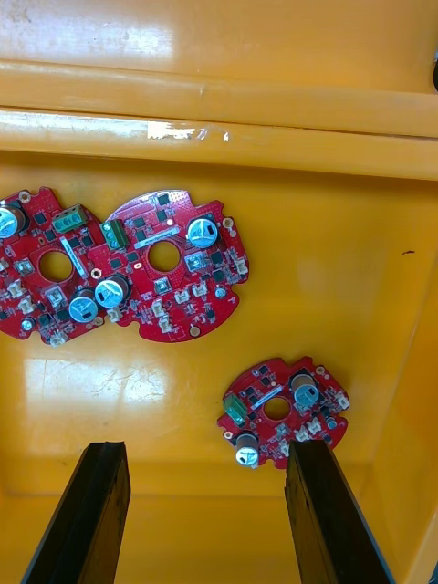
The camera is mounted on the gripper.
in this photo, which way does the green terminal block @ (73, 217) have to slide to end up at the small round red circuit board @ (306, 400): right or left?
Right.
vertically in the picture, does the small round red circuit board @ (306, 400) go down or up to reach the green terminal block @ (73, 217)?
Up.
